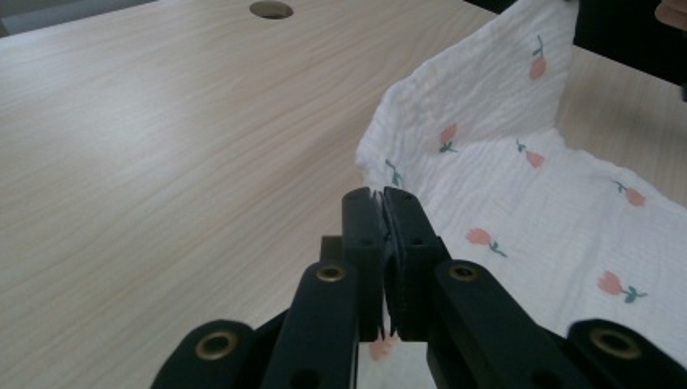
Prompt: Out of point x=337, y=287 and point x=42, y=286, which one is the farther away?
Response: Point x=42, y=286.

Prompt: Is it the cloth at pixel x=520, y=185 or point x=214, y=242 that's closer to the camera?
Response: Point x=214, y=242.

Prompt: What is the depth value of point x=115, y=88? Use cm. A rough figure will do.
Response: 27 centimeters.

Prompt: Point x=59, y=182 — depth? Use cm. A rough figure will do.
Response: 21 centimeters.

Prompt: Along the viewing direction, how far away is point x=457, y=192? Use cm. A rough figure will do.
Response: 24 centimeters.

